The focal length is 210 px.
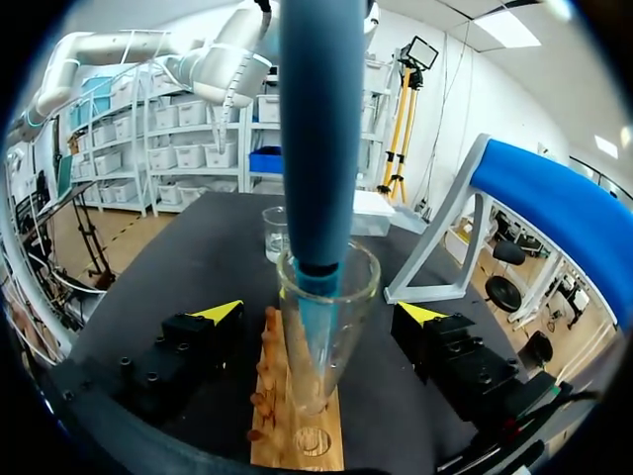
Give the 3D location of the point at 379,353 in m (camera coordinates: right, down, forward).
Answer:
(0.073, 0.153, 0.221)

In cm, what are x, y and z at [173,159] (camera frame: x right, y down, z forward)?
(-151.1, -73.3, 165.6)

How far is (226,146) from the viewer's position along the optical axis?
158.2 cm

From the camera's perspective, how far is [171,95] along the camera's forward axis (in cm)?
146.4

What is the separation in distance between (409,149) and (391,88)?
2.993 ft

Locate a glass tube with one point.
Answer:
(358, 296)

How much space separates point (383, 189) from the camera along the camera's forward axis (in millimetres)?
1632

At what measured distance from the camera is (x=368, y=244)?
17.39 inches

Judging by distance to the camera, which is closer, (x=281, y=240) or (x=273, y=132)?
(x=281, y=240)

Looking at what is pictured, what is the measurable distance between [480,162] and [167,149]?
2247 mm

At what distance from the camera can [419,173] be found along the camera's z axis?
7.431ft

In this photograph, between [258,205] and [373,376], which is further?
[258,205]

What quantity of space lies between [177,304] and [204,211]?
31.5 cm

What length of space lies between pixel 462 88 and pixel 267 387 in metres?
3.079

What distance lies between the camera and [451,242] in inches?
74.82

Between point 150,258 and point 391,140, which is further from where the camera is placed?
point 391,140

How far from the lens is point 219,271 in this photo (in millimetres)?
316

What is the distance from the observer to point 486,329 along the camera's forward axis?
24.1cm
